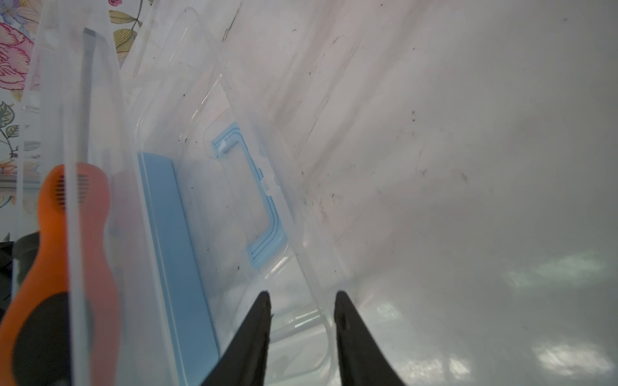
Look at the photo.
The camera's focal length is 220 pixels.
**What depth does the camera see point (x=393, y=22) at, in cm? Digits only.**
14.0

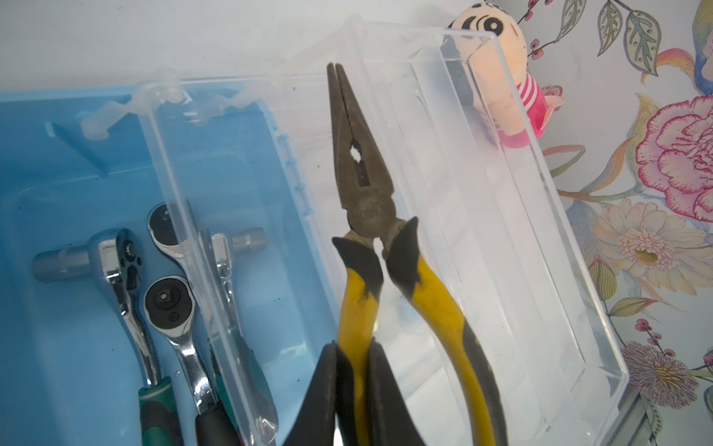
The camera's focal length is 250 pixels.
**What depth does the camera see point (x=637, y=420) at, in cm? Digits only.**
39.4

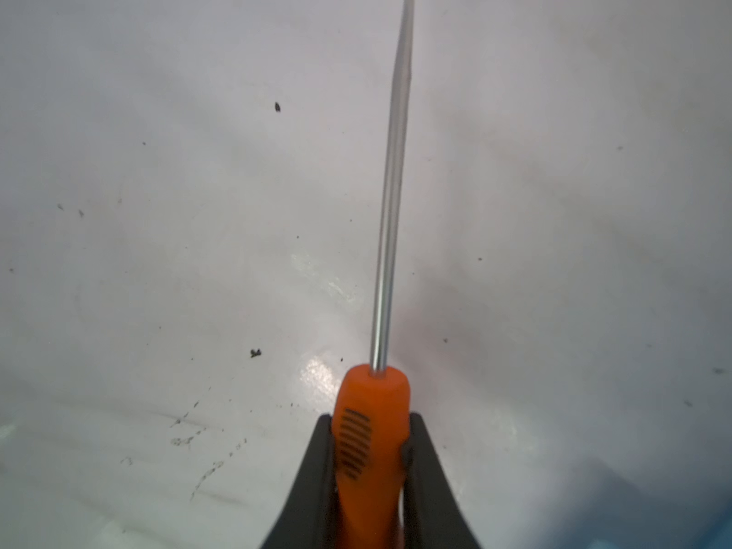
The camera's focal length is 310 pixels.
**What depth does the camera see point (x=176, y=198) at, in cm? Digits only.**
13.8

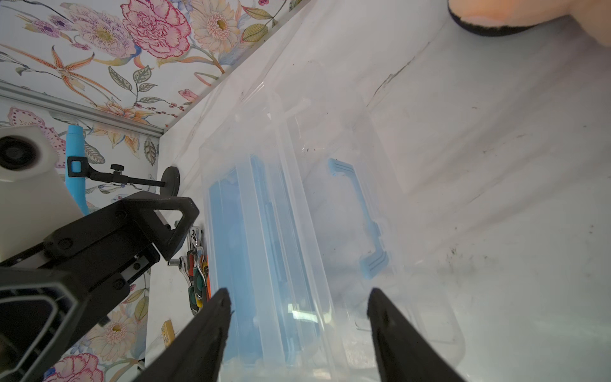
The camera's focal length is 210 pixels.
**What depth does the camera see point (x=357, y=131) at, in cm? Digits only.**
30.1

